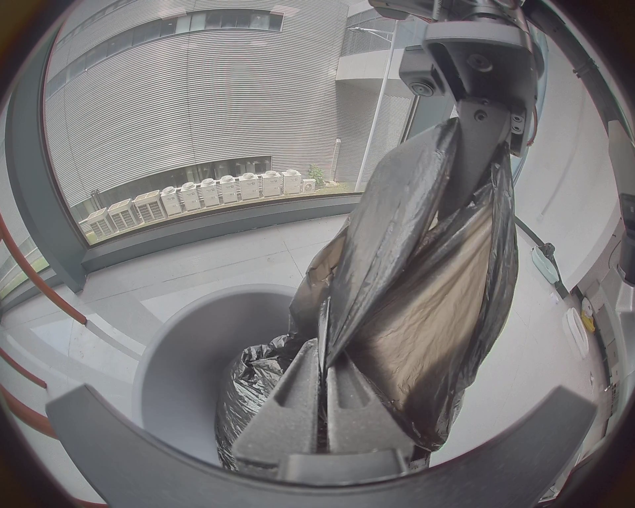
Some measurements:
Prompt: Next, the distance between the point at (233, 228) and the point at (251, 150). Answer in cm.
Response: Roughly 26.9 centimeters

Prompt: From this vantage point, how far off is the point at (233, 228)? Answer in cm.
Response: Roughly 56.0 centimeters

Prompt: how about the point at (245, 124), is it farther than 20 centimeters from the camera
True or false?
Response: True

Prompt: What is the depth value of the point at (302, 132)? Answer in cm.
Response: Roughly 51.5 centimeters

